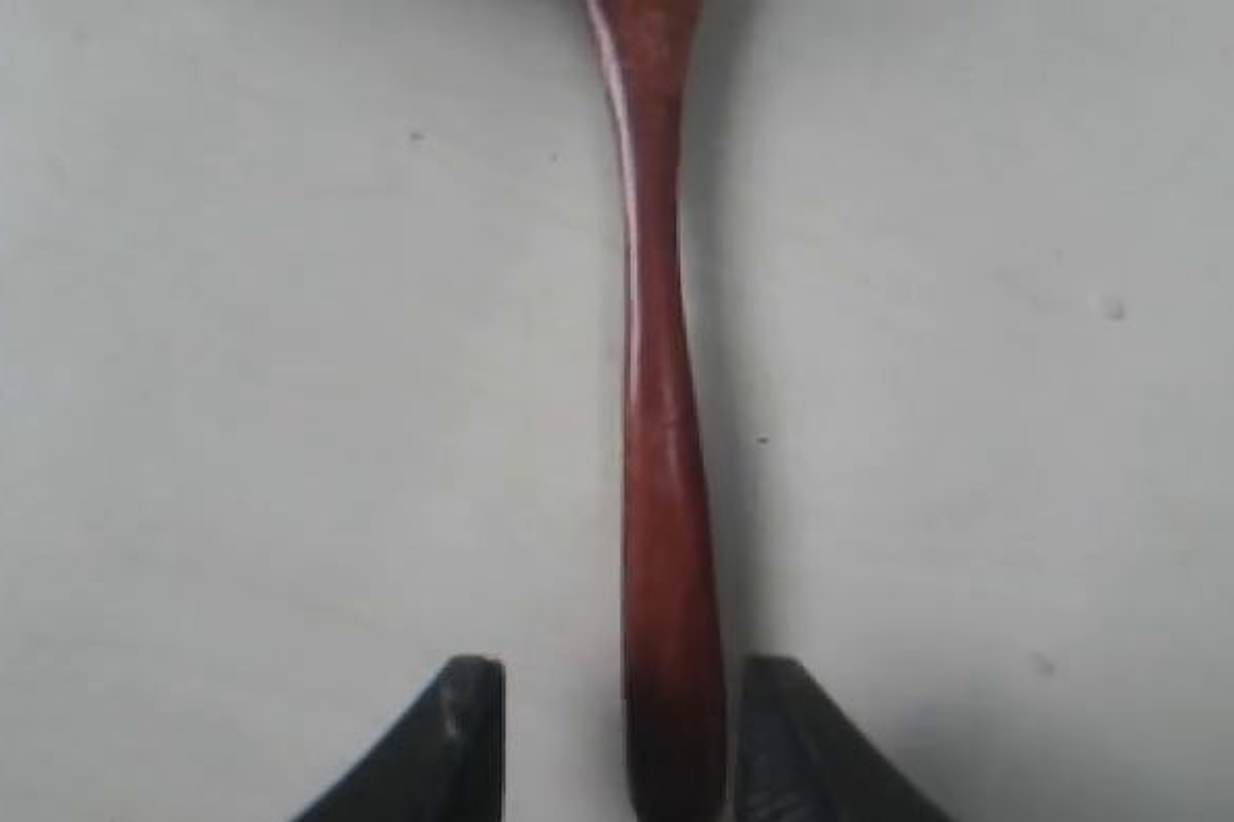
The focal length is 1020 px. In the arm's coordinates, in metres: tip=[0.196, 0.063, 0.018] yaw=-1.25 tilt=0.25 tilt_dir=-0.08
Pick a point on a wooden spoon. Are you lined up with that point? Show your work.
Wooden spoon: pixel (644, 36)
Where the gripper would land: (608, 657)
Gap right in the picture ≈ 0.004 m
Gap up in the picture ≈ 0.085 m
Picture right, in the arm's axes = (cos(yaw), sin(yaw)) = (cos(-1.25), sin(-1.25)) = (0.315, -0.949)
Picture up, in the arm's axes = (-sin(yaw), cos(yaw)) = (0.949, 0.315)
Move = gap right · picture right + gap up · picture up = 0.004 · (0.315, -0.949) + 0.085 · (0.949, 0.315) = (0.082, 0.023) m
New position = tip + move = (0.196, 0.063) + (0.082, 0.023) = (0.278, 0.086) m
Length of the move = √(0.082² + 0.023²) = 0.085 m
Lined up (within 0.02 m)? 0.085 ≥ 0.02, so no
